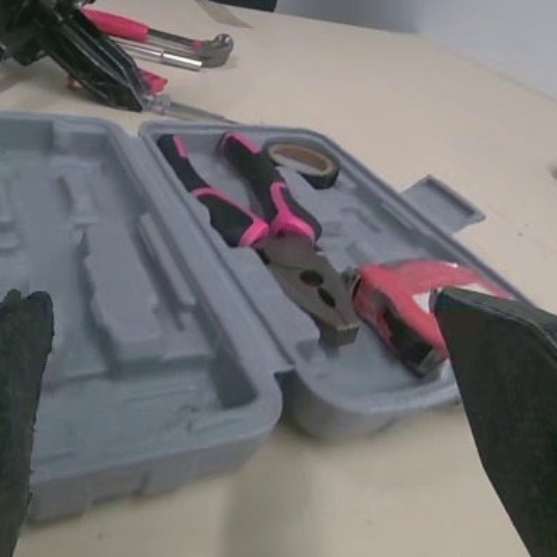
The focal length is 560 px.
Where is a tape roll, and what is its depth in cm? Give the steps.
Pixel: (309, 161)
Opposite edges: (274, 143), (336, 180)
Apparent size = √((336 - 274)² + (180 - 143)²) = 72 px
Actual size ≈ 4.2 cm
Depth = focal length · actual size / apparent size = 560 · 4.2 / 72 = 32.7 cm
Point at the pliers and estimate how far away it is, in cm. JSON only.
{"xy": [284, 238], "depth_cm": 22.8}
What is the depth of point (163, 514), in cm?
13.5
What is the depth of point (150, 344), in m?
0.163
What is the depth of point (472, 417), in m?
0.090
